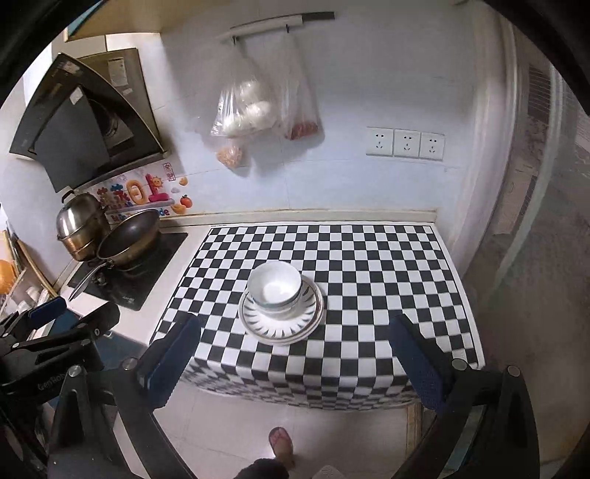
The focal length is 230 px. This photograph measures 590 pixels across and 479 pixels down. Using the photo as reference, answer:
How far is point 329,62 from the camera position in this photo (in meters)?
0.44

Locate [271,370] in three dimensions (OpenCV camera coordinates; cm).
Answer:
(-4.5, 25.0, 42.9)

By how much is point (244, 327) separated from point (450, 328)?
48.1 cm

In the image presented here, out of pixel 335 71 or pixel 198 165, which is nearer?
pixel 335 71

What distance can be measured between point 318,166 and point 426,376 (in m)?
0.68

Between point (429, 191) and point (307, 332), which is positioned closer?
point (307, 332)

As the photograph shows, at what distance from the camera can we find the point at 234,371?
1.466 feet

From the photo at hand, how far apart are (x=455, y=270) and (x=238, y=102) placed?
746mm

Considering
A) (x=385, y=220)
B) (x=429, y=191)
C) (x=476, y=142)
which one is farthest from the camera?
(x=385, y=220)

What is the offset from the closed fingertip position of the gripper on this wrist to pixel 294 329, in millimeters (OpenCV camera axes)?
(1, 135, 343)

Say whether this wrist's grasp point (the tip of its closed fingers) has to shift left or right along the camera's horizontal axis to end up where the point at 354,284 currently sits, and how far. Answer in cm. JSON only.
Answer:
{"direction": "right", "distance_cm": 15.6}

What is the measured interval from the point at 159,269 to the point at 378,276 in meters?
0.72

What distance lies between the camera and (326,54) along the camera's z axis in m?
0.43

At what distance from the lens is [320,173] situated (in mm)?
688

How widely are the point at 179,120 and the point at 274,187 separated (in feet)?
1.34

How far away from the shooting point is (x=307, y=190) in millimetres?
738

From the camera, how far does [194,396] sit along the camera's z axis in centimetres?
100.1

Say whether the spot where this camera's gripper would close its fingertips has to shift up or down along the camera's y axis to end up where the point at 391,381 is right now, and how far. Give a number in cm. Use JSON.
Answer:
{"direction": "down", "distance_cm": 23.5}

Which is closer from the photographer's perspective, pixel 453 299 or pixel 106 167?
pixel 453 299

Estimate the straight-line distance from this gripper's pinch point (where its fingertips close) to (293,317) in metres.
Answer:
0.37

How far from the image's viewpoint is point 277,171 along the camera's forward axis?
705 millimetres

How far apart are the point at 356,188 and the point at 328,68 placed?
0.39 metres

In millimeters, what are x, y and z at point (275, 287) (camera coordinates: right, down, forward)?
(-37, 77, 473)

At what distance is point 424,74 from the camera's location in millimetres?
402

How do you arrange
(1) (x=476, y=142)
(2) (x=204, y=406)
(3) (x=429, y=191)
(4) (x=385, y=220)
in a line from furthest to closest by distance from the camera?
(2) (x=204, y=406) > (4) (x=385, y=220) > (3) (x=429, y=191) > (1) (x=476, y=142)

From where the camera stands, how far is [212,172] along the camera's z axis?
2.412 feet

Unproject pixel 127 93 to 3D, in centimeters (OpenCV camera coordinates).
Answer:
(-51.6, -48.7, 44.0)
